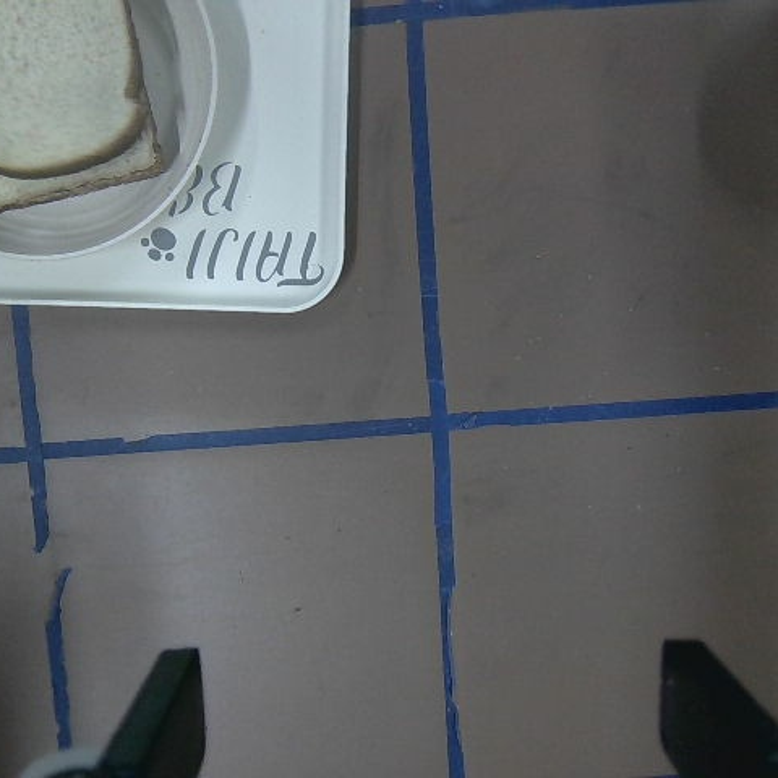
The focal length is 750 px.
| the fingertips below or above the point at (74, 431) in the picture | below |
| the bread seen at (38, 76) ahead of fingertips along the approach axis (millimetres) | 258 |
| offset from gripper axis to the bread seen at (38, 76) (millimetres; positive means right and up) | -188, 195 |
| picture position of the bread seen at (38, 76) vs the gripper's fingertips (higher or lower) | higher |
